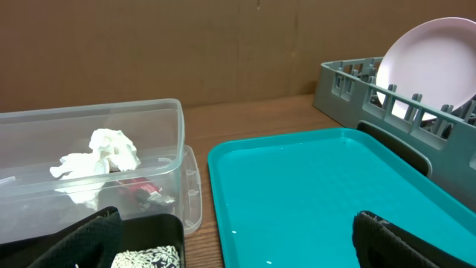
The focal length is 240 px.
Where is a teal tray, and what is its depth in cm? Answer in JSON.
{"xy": [296, 181], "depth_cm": 36.2}
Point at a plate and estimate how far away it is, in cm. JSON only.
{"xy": [428, 62], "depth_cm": 44.5}
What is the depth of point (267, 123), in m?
0.530
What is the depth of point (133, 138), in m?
0.394
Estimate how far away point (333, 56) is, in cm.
64.3
